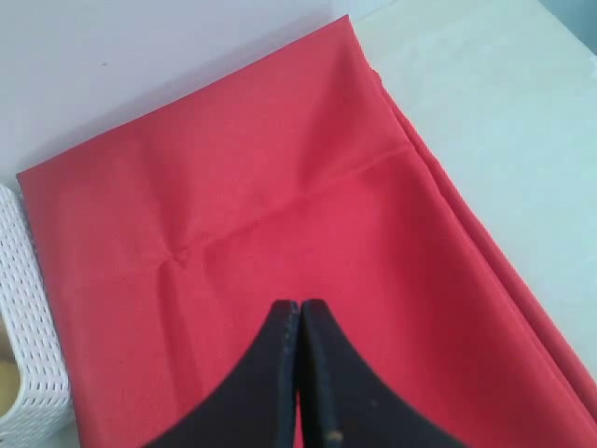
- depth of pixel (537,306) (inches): 10.7
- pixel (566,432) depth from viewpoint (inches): 9.4
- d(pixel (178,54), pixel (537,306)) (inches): 11.8
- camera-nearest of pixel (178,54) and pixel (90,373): pixel (90,373)
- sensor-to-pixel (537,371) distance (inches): 9.9
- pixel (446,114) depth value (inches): 13.6
